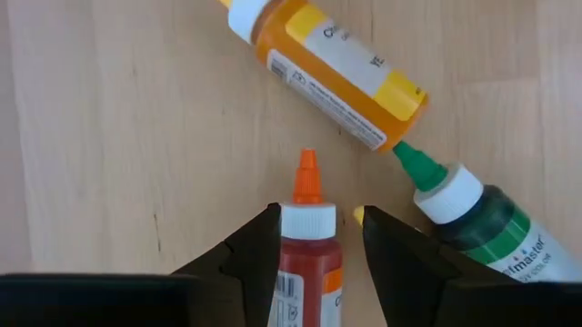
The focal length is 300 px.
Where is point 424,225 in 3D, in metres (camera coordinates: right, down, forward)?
(0.068, 0.031, 0.154)

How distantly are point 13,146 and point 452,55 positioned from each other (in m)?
0.244

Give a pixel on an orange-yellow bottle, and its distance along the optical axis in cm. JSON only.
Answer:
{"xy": [338, 73], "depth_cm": 12.2}

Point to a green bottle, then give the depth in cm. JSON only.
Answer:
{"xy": [482, 222], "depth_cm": 12.4}

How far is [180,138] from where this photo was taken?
0.522 feet

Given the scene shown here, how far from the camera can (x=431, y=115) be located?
6.01 inches

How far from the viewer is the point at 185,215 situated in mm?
160

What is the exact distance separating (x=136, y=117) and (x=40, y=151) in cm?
5.9

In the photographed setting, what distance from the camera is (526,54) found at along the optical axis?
0.491ft

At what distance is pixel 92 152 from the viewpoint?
162 mm

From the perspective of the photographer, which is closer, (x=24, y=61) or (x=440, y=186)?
(x=440, y=186)

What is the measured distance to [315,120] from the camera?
15.6 cm

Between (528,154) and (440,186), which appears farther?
(528,154)

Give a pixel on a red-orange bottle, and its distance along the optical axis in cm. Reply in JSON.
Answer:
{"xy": [308, 264], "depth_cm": 12.1}

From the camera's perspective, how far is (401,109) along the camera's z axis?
0.122 meters

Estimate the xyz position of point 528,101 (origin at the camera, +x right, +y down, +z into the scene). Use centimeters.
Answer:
(12.1, -3.4, 15.0)

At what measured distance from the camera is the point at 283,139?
15.7 centimetres

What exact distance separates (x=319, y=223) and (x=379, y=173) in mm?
49

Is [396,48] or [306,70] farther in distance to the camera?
[396,48]

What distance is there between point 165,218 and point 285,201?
0.218ft
